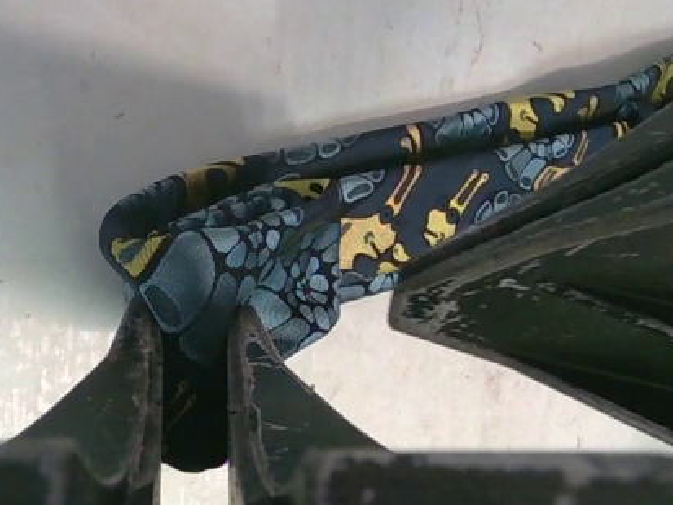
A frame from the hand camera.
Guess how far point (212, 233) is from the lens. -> ~12.9 cm.
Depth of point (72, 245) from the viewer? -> ~16.5 cm.
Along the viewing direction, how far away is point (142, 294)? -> ~12.3 cm.
